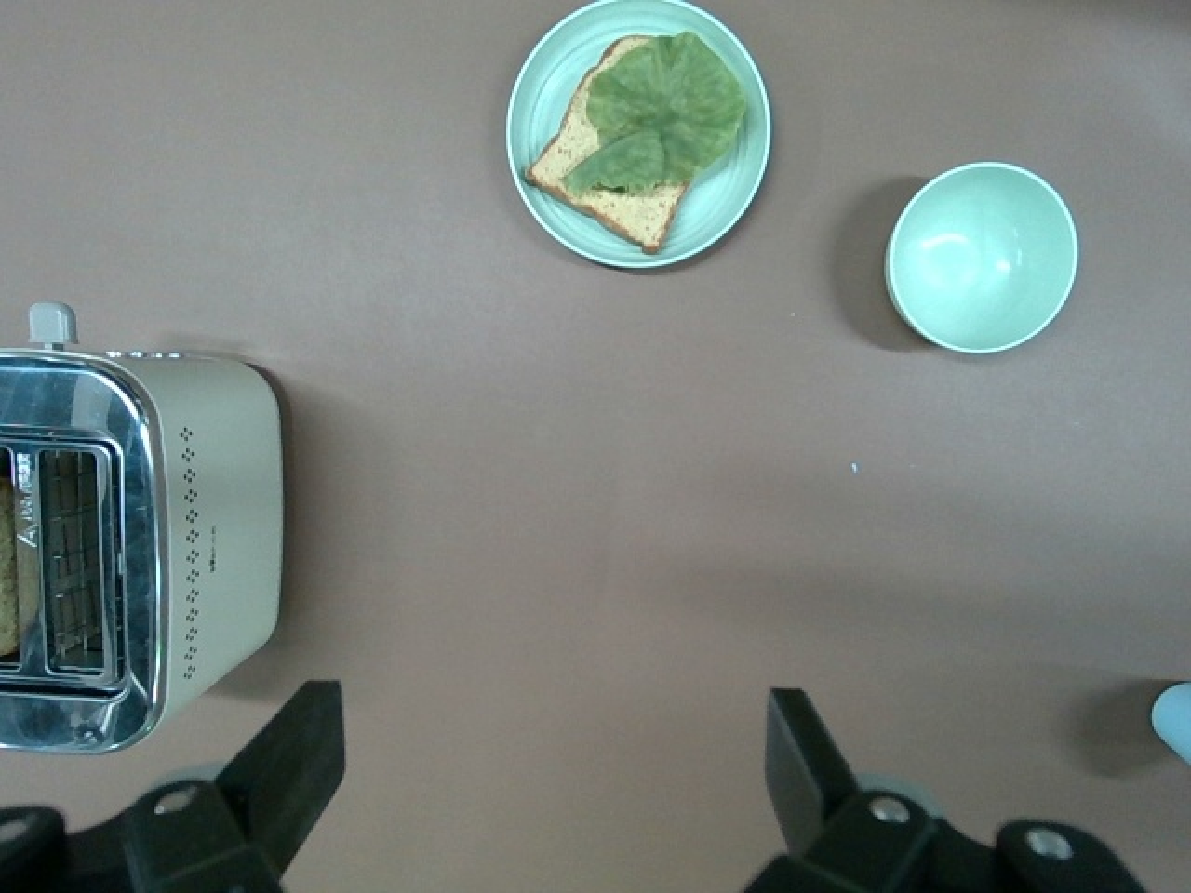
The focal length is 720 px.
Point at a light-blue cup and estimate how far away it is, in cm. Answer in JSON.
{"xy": [981, 259], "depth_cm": 55.3}
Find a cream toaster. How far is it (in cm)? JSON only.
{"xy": [138, 454], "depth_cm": 42.7}
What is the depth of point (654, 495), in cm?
59.4
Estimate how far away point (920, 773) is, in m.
0.61
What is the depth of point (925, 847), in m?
0.10
